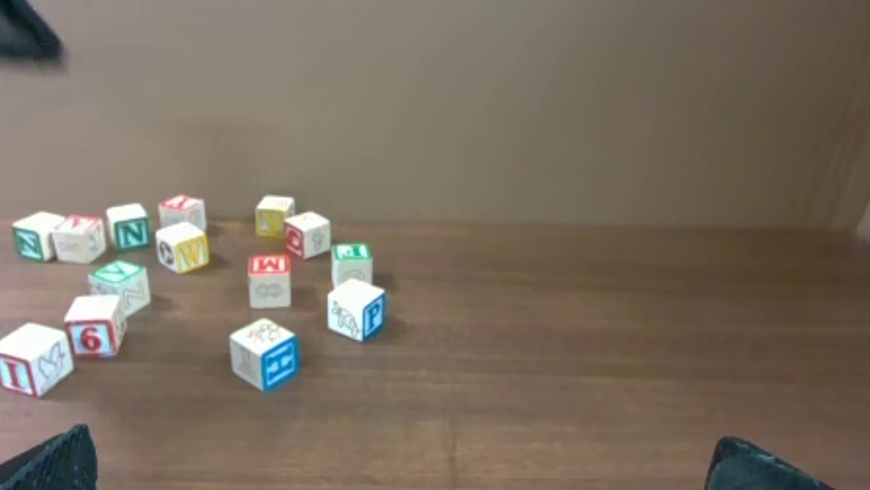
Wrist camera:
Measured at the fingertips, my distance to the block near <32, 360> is 35.3 centimeters.
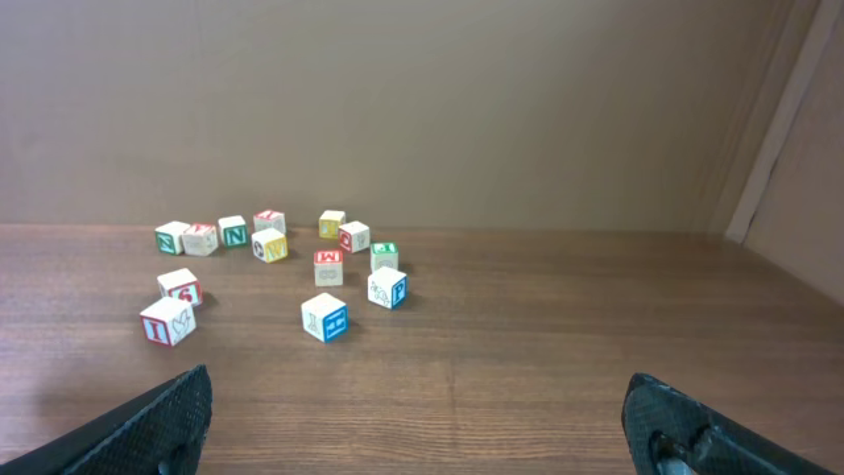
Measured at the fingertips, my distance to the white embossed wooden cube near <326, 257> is 40.3 centimeters.
